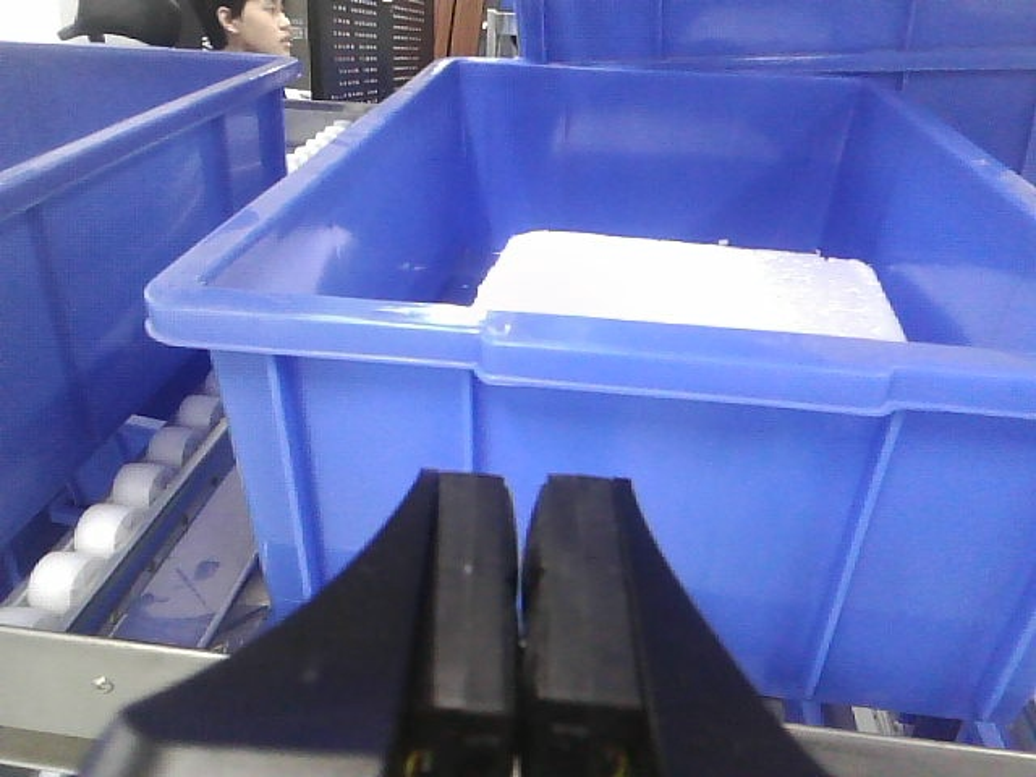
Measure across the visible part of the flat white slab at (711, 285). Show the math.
Real size ≈ 24.0 cm
Endpoints: (490, 270), (887, 297)
Size in the image = sqrt((887 - 490)^2 + (297 - 270)^2) = 398 px
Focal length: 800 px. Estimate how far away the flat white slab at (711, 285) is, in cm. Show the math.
Depth = focal length * real size / size in the image = 800 * 24.0 / 398 = 48.2 cm
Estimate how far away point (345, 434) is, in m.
0.29
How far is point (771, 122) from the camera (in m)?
0.64
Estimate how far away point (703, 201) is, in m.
0.67
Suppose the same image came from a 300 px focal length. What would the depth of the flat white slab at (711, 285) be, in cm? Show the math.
Depth = focal length * real size / size in the image = 300 * 24.0 / 398 = 18.1 cm
